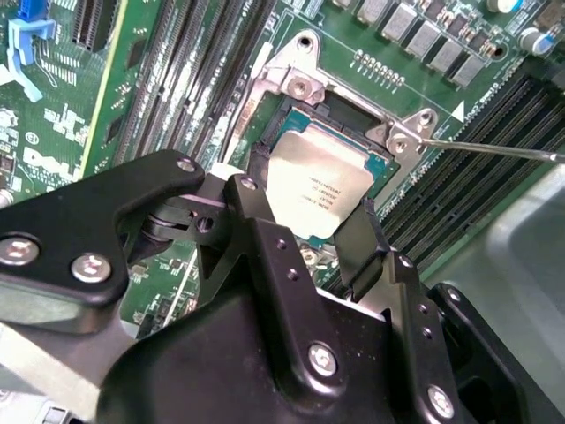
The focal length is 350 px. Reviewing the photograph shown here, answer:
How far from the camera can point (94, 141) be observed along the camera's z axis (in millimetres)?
114

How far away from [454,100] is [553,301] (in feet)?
0.282

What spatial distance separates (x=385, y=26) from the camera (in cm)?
11.4

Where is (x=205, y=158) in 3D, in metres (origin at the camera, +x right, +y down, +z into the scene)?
(-0.032, -0.022, 0.147)

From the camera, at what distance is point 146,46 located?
11.9 cm

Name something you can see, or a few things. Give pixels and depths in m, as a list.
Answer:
- thin metal rod (495,150): 0.107 m
- cpu (323,182): 0.143 m

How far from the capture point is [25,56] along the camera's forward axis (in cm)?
11.4

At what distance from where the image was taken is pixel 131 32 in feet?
0.333

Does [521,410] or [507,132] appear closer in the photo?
[521,410]

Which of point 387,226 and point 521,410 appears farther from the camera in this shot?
point 387,226

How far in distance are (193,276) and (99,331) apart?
132mm

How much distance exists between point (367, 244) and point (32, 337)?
0.101 m

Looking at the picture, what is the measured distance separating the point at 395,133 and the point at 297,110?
1.56 inches

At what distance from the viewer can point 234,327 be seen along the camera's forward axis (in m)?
0.067

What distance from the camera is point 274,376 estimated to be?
0.203 feet

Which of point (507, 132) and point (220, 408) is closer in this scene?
point (220, 408)

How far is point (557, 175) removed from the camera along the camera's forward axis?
0.494 ft

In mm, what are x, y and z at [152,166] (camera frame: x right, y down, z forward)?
(-36, -12, 97)
